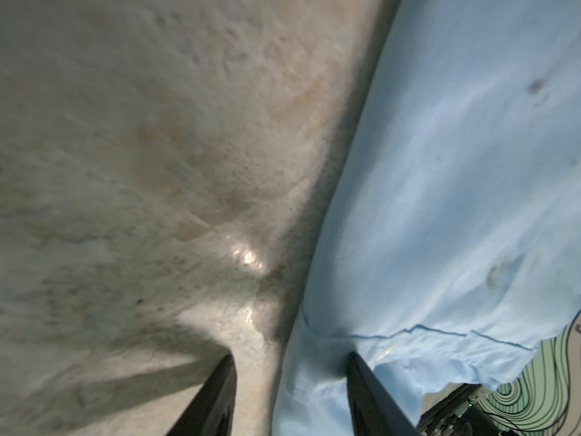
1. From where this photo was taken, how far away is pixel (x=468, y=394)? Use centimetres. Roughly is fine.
The depth is 47 centimetres.
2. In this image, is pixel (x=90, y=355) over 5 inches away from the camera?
No.
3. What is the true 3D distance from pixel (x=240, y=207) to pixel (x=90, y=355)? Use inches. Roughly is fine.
Close to 2 inches.
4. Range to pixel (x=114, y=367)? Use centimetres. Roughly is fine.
It's about 7 centimetres away.
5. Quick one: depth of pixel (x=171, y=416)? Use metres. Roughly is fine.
0.09 metres from the camera.
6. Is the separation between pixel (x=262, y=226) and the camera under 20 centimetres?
Yes.
